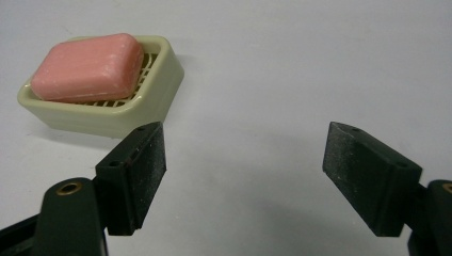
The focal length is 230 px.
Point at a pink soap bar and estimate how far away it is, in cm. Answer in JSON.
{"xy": [89, 70], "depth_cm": 16.7}
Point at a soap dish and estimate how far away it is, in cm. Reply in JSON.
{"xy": [109, 118], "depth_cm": 16.5}
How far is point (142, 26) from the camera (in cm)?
27.1
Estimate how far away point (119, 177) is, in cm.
6.6
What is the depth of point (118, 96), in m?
0.178
